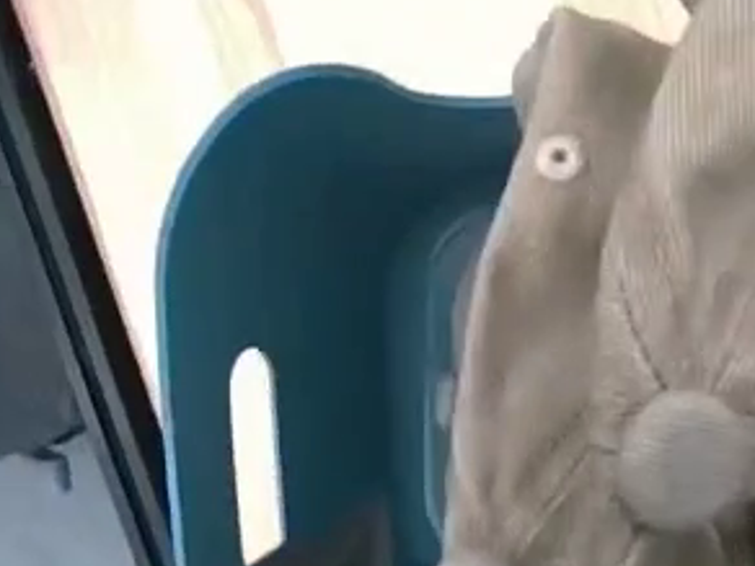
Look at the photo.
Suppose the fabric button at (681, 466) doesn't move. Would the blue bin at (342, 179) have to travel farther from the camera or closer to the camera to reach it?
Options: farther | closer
closer
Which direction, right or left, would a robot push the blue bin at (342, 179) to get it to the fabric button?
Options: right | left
right
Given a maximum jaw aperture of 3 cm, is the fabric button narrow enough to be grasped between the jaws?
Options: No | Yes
Yes
